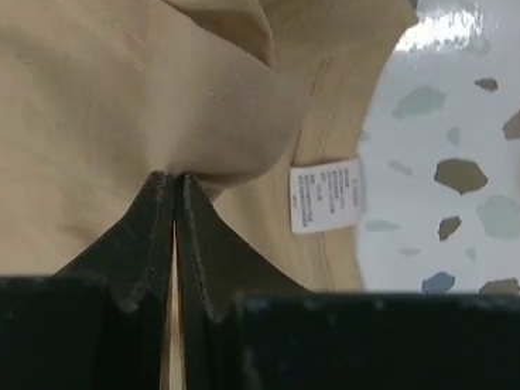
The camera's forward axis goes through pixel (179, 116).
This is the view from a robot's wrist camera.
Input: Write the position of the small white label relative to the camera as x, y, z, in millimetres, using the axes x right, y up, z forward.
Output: (64, -33, 242)
